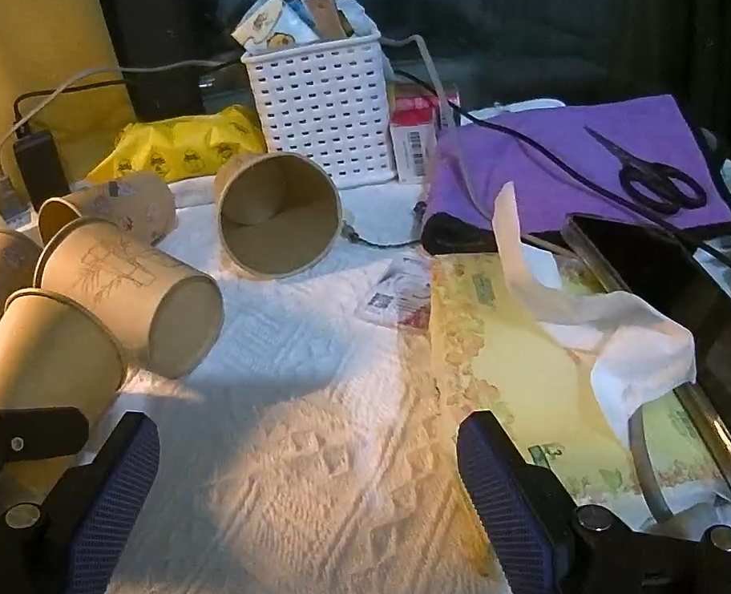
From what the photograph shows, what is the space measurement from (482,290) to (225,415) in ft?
0.396

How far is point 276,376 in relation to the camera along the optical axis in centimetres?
22.3

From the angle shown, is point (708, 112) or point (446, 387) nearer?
point (446, 387)

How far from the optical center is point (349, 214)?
32.9 centimetres

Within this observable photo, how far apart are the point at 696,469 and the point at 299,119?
0.322 meters

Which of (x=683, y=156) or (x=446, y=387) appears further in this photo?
(x=683, y=156)

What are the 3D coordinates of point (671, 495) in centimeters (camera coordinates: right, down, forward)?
(8.3, 5.2, 10.6)

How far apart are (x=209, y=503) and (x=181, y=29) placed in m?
0.433

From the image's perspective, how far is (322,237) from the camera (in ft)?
0.957

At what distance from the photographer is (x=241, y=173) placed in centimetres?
25.3

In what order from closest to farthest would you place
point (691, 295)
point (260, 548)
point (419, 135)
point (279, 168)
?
point (260, 548) → point (691, 295) → point (279, 168) → point (419, 135)

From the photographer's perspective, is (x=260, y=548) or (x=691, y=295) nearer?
(x=260, y=548)

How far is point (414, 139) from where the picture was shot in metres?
0.345

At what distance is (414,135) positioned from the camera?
0.344 metres

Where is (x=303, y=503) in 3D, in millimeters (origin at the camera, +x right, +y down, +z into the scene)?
(-21, 76, 169)

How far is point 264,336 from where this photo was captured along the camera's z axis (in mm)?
245

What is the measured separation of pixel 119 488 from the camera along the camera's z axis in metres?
0.085

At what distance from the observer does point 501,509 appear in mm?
92

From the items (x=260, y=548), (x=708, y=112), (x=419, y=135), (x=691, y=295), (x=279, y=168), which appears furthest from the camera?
(x=708, y=112)

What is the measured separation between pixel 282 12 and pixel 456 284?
26.1 cm

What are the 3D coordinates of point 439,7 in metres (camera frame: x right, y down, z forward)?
(0.102, -0.359, 0.538)

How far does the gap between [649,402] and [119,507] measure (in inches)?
5.77

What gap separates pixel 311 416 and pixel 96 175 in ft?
0.918
